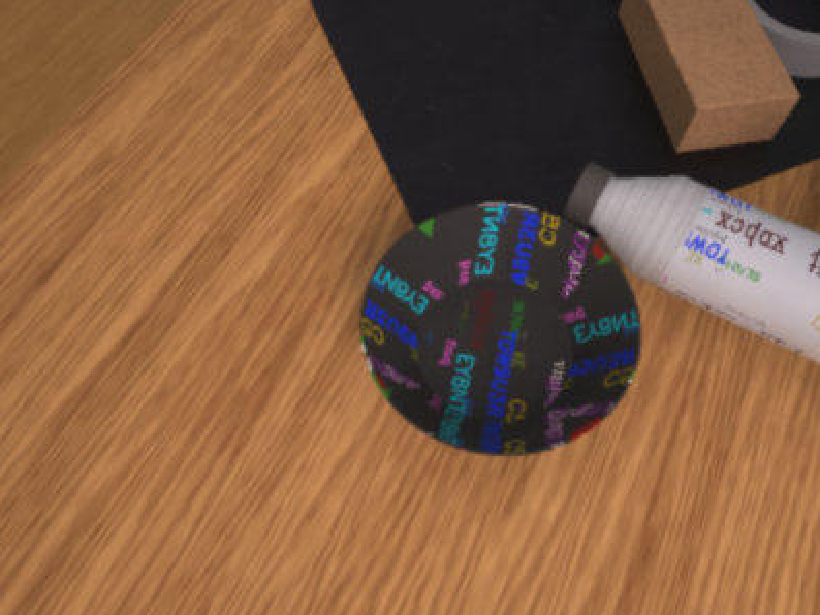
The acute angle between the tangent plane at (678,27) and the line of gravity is 90 deg.
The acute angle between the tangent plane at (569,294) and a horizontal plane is 54 deg.
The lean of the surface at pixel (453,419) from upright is 38 deg.
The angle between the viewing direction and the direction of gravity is 28 deg.
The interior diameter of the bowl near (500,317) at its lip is 12.2 centimetres.
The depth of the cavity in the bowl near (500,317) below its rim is 3.1 centimetres.
